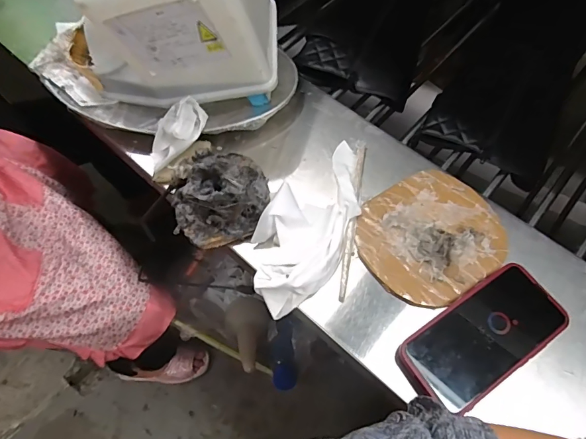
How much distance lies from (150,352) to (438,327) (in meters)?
0.807

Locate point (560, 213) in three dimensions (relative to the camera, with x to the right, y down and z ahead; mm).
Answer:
(496, -10, 695)

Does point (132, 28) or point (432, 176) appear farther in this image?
point (432, 176)

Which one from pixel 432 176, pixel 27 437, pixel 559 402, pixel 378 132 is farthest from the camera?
pixel 27 437

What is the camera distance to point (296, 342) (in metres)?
0.675

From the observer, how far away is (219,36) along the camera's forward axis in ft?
1.332

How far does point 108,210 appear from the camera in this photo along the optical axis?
1.039 m

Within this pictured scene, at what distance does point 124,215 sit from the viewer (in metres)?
1.091

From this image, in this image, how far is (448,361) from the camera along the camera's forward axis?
354 mm

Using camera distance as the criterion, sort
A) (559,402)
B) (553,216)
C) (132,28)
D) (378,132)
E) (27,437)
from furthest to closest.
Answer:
(27,437) → (553,216) → (378,132) → (132,28) → (559,402)

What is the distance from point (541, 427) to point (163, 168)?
46.3 cm

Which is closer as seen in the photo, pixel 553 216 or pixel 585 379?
pixel 585 379

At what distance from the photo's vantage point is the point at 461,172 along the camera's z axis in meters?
0.748

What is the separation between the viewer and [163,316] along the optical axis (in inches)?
29.69

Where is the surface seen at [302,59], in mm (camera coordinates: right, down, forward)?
(15, -229, 569)

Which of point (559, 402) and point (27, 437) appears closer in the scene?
point (559, 402)

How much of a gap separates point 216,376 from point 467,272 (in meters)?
0.876

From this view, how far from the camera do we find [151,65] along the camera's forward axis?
449 millimetres

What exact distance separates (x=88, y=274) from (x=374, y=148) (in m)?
0.536

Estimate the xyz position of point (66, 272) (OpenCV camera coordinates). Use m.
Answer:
(-0.377, 0.088, 0.697)

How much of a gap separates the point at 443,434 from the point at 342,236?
0.680 ft

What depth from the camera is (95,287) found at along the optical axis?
703mm

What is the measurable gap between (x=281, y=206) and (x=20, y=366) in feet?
3.748
